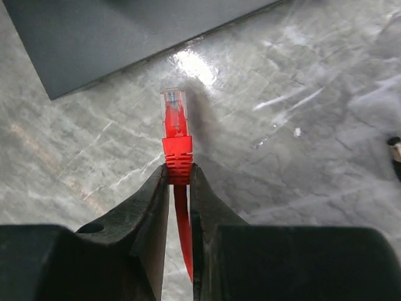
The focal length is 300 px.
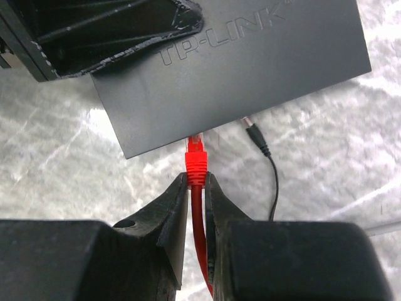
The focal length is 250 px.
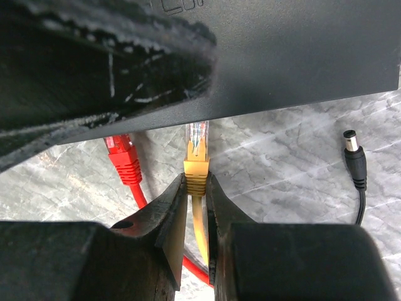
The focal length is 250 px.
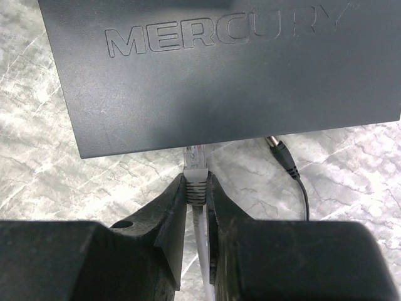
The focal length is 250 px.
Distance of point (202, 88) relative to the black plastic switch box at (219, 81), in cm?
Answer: 0.8
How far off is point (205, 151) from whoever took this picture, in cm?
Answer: 14.7
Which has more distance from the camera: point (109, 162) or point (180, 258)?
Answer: point (109, 162)
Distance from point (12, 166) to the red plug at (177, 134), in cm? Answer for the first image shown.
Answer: 14.5
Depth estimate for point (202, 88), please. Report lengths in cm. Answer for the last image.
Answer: 11.1
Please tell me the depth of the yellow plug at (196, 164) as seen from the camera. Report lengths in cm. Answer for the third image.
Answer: 13.1
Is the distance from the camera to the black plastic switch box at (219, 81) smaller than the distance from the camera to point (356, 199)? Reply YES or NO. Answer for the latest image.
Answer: YES.
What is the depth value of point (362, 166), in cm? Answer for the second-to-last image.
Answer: 12.5
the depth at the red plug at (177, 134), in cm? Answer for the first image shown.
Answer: 13.6
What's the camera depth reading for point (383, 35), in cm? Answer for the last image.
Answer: 10.8
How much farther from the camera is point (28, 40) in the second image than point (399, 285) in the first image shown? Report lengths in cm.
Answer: 6.3
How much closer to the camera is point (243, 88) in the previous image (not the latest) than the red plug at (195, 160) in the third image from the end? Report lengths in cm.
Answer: 3.8
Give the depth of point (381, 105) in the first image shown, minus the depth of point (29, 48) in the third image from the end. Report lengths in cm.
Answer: 2.8
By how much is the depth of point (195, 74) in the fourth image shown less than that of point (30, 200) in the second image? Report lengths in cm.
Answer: 8.0
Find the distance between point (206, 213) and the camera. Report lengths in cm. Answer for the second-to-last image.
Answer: 16.1
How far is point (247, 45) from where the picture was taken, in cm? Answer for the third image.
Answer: 9.4
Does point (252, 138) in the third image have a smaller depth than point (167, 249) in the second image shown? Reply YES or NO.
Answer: NO.
